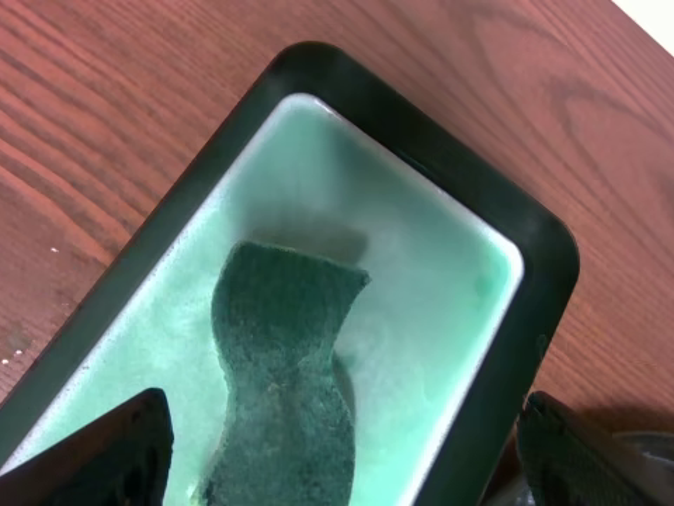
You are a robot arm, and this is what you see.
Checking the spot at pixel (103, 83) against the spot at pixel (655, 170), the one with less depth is the spot at pixel (103, 83).
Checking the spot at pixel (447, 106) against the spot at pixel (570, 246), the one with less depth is the spot at pixel (570, 246).
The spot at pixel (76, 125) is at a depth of 21.7 cm.
